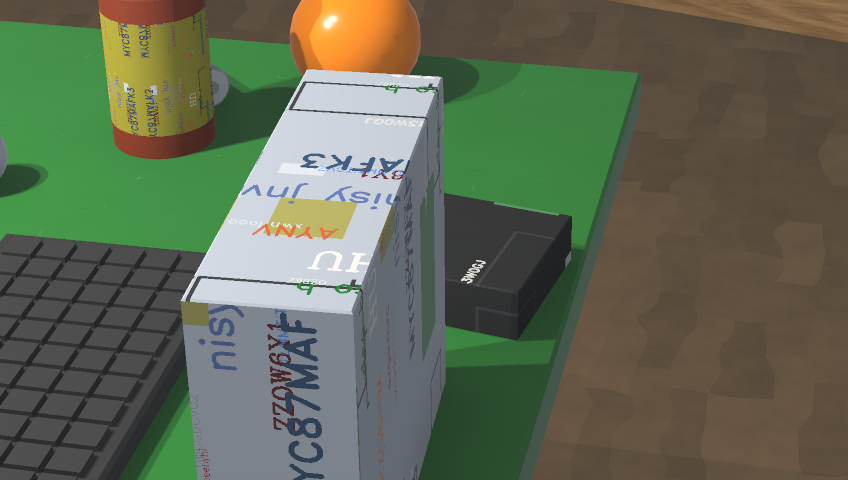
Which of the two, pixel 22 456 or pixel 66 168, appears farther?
pixel 66 168

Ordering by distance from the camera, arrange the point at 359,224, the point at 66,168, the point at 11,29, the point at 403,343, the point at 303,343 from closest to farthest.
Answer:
the point at 303,343
the point at 359,224
the point at 403,343
the point at 66,168
the point at 11,29

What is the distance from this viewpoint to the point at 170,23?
100.6 centimetres

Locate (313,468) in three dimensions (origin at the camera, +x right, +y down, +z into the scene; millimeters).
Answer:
(-39, 81, 629)

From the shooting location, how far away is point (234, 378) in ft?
2.017

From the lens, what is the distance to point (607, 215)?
1.028 meters

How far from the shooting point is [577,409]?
2.305m

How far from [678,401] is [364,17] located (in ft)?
4.435

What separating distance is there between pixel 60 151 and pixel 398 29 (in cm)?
21.6

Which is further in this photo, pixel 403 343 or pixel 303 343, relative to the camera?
pixel 403 343

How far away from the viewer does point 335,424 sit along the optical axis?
0.617 meters

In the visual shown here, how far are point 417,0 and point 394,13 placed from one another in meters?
2.500

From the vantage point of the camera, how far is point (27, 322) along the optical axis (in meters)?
0.857

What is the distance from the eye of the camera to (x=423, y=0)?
354.9 centimetres

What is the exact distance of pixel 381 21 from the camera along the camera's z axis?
1.067m

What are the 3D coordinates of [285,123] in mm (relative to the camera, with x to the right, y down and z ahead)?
(-57, -48, 721)

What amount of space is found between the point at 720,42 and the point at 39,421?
270.2 cm
